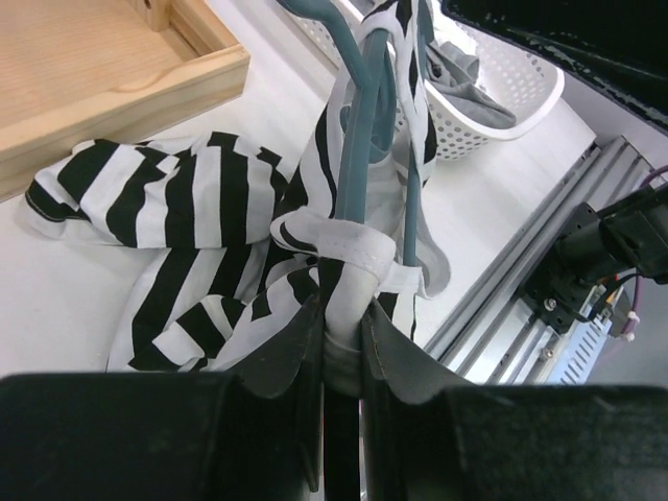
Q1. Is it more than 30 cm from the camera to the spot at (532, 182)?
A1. Yes.

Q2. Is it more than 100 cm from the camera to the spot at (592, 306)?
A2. No.

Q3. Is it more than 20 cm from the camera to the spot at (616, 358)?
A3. Yes.

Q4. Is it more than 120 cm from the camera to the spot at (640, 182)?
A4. No.

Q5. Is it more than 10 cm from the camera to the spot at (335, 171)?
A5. Yes.

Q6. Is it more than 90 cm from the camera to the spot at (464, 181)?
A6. No.

